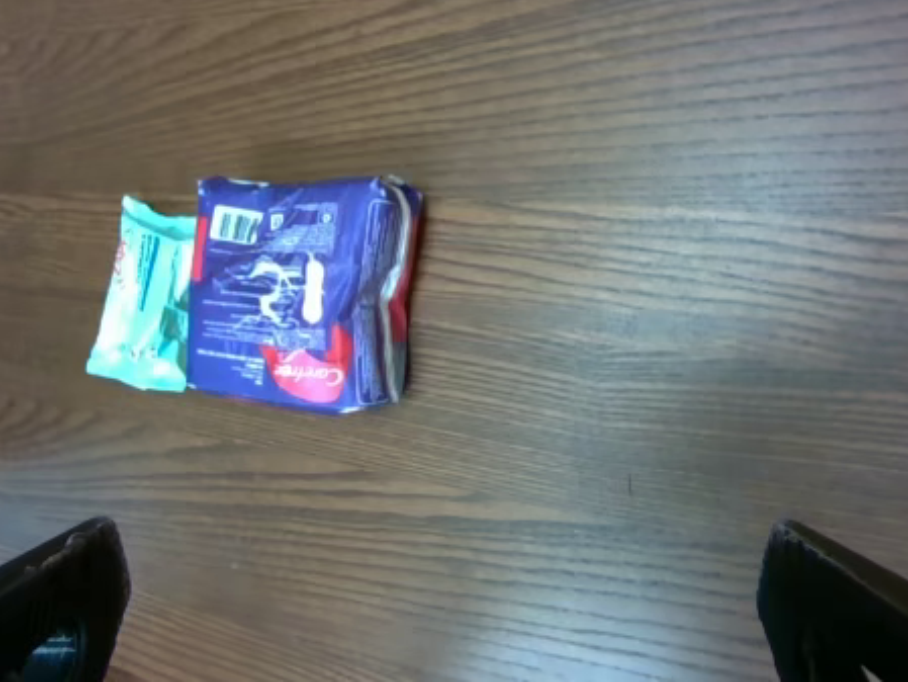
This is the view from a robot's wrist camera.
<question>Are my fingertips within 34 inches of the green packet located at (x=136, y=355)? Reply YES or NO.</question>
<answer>YES</answer>
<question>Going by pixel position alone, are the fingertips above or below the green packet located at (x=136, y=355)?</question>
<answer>Below</answer>
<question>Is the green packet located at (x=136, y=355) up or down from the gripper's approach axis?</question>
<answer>Down</answer>
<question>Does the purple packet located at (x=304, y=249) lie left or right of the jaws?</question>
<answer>Left</answer>
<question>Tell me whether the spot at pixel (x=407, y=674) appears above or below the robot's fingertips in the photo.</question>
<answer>Below</answer>
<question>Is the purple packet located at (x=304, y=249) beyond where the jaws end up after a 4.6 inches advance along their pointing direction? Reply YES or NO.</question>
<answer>YES</answer>
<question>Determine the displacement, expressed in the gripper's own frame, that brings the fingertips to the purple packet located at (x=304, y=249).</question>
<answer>2.9 inches left / 1.6 inches down / 10.1 inches forward</answer>
